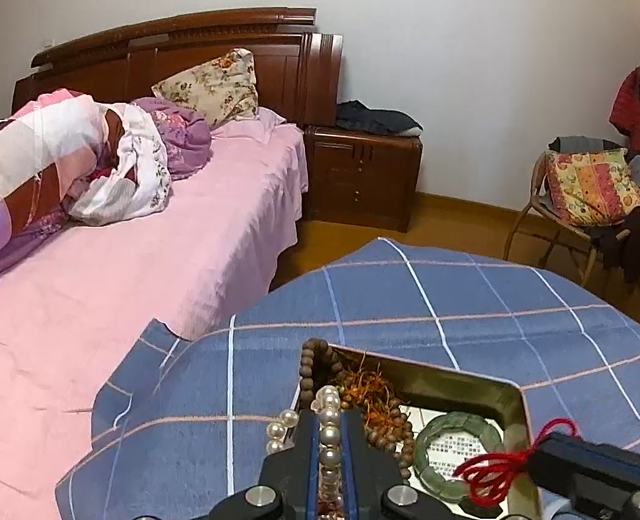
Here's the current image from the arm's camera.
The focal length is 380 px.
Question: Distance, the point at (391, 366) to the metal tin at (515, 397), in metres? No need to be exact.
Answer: 0.09 m.

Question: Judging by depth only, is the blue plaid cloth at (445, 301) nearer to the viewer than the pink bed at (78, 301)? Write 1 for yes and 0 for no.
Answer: 1

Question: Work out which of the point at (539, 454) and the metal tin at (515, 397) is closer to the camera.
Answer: The point at (539, 454).

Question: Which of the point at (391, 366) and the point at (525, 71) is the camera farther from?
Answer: The point at (525, 71).

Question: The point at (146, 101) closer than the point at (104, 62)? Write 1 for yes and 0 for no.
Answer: 1

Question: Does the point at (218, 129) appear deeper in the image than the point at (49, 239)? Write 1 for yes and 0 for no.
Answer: 1

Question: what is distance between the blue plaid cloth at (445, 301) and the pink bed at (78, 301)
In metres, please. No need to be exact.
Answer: 0.57 m.

